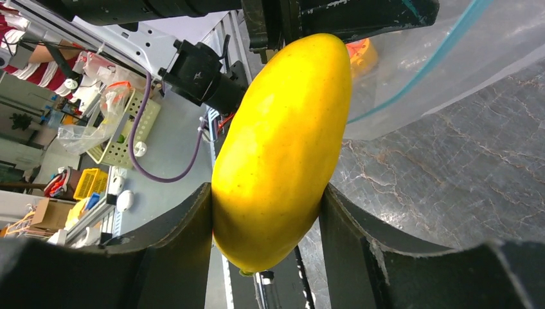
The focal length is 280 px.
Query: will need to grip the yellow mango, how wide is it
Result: 0.05 metres.
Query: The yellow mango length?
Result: 0.11 metres.
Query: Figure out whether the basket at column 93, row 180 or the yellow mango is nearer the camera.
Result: The yellow mango.
